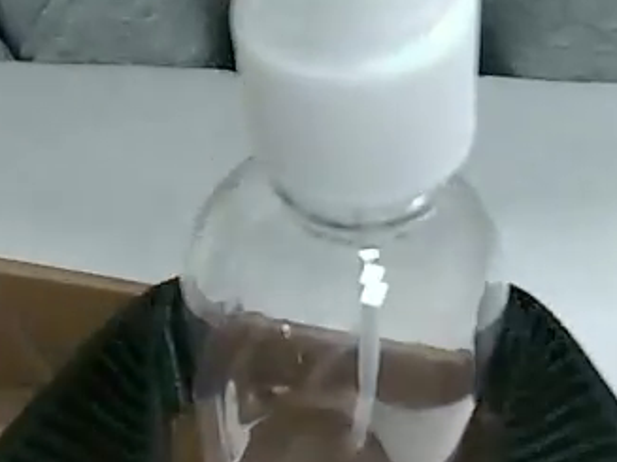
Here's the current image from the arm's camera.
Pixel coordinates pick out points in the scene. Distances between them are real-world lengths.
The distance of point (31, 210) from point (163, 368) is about 20.6 centimetres.
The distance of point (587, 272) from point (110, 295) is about 14.3 centimetres.
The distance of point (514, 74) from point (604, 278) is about 8.8 centimetres.
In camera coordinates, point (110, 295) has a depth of 21.0 centimetres.
